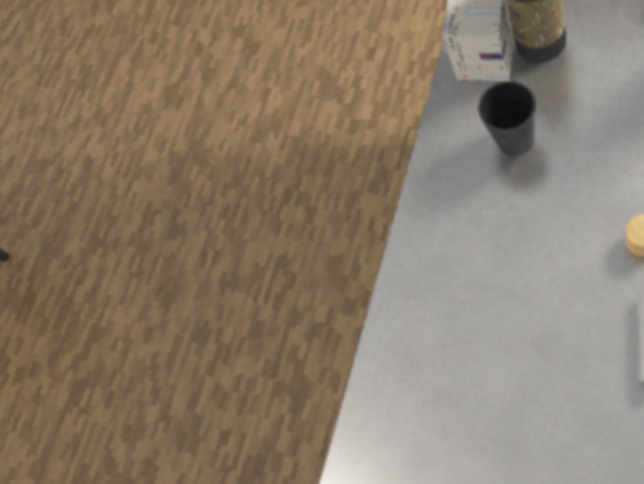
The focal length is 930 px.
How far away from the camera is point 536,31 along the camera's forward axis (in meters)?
1.241

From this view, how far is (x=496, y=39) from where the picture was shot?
1.223 metres

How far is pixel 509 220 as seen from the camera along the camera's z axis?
4.078 feet

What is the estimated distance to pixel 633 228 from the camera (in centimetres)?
114.9

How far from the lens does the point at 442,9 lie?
98.39 inches

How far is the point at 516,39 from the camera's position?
4.238 feet

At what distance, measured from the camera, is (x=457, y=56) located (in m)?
1.283

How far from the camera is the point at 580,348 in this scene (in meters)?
1.153
